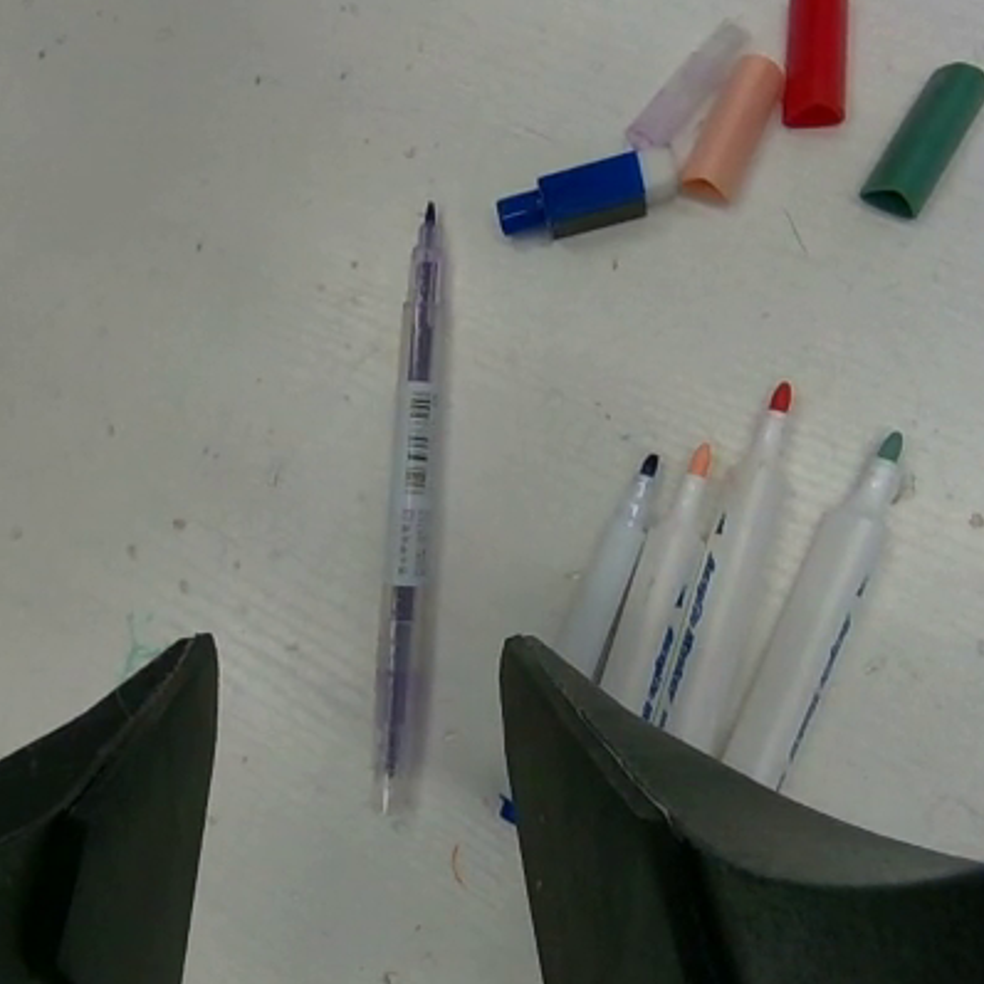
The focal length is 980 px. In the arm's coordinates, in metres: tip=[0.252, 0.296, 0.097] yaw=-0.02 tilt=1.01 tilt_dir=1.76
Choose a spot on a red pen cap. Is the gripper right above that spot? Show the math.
Red pen cap: at (822, 6)
Where the gripper would land: (472, 615)
Offset right in the picture ≈ 0.080 m
Offset up in the picture ≈ 0.133 m
Picture right, in the arm's axes = (cos(yaw), sin(yaw)) = (cos(-0.02), sin(-0.02)) = (1.000, -0.020)
Picture up, in the arm's axes = (-sin(yaw), cos(yaw)) = (0.020, 1.000)
Move = offset right × picture right + offset up × picture up = 0.080 × (1.000, -0.020) + 0.133 × (0.020, 1.000) = (0.083, 0.131) m
Target = tip + move = (0.252, 0.296) + (0.083, 0.131) = (0.335, 0.427) m
Distance to move = √(0.083² + 0.131²) = 0.155 m
Lined up (within 0.02 m)? 0.155 ≥ 0.02, so no
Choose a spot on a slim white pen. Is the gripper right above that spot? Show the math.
Slim white pen: at (639, 661)
Where the gripper would land: (472, 615)
Offset right in the picture ≈ 0.038 m
Offset up in the picture ≈ -0.009 m
Picture right, in the arm's axes = (cos(yaw), sin(yaw)) = (cos(-0.02), sin(-0.02)) = (1.000, -0.020)
Picture up, in the arm's axes = (-sin(yaw), cos(yaw)) = (0.020, 1.000)
Move = offset right × picture right + offset up × picture up = 0.038 × (1.000, -0.020) + (-0.009) × (0.020, 1.000) = (0.038, -0.010) m
Target = tip + move = (0.252, 0.296) + (0.038, -0.010) = (0.290, 0.286) m
Distance to move = √(0.038² + (-0.010)²) = 0.039 m
Lined up (within 0.02 m)? 0.039 ≥ 0.02, so no
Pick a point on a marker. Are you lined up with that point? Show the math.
Marker: at (827, 599)
Where the gripper would land: (472, 615)
Offset right in the picture ≈ 0.077 m
Offset up in the picture ≈ 0.005 m
Picture right, in the arm's axes = (cos(yaw), sin(yaw)) = (cos(-0.02), sin(-0.02)) = (1.000, -0.020)
Picture up, in the arm's axes = (-sin(yaw), cos(yaw)) = (0.020, 1.000)
Move = offset right × picture right + offset up × picture up = 0.077 × (1.000, -0.020) + 0.005 × (0.020, 1.000) = (0.077, 0.003) m
Target = tip + move = (0.252, 0.296) + (0.077, 0.003) = (0.329, 0.299) m
Distance to move = √(0.077² + 0.003²) = 0.077 m
Lined up (within 0.02 m)? 0.077 ≥ 0.02, so no
